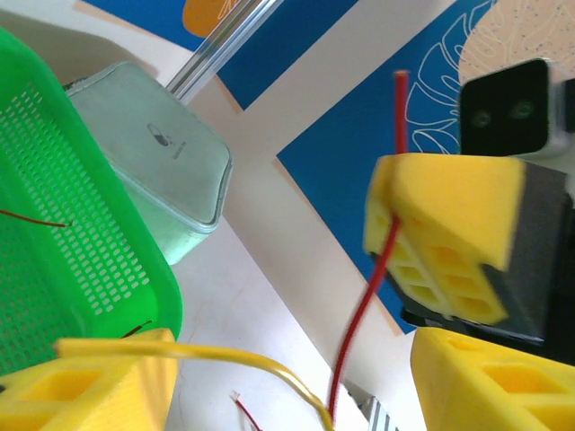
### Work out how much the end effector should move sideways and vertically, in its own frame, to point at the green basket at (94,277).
It's 19 centimetres left and 13 centimetres down.

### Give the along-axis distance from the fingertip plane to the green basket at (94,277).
About 21 centimetres, forward only.

